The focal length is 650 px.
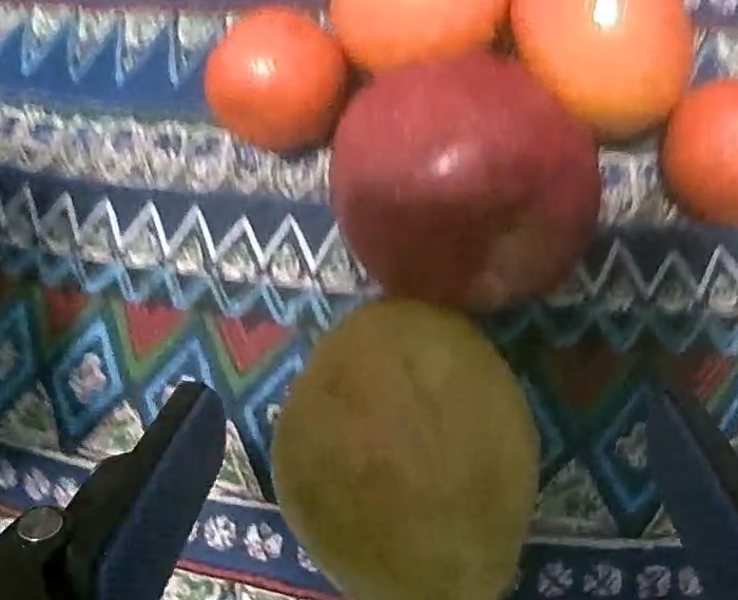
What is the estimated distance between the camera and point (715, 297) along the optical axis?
18.9 centimetres

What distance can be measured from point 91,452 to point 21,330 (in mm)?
52

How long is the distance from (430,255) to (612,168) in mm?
89

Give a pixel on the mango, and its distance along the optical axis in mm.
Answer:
[403,462], 134 mm

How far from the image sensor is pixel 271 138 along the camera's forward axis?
205 millimetres

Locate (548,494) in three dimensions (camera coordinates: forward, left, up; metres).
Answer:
(0.183, -0.052, -0.059)

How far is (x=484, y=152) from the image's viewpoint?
0.144m

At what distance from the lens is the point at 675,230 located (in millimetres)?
197

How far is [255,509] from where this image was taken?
0.196 m

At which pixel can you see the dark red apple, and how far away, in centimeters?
(466, 176), 14.5 centimeters

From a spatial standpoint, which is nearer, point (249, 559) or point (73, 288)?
point (249, 559)

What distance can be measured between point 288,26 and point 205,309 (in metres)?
0.097

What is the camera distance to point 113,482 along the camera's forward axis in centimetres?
8.9

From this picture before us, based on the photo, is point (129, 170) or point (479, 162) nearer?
point (479, 162)

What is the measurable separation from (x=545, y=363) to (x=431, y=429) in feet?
0.239

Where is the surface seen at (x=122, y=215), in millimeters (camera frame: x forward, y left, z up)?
(226, 91, 29)

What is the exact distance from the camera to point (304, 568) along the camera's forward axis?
0.613 feet

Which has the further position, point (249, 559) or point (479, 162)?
point (249, 559)

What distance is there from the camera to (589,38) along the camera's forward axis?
0.160 m
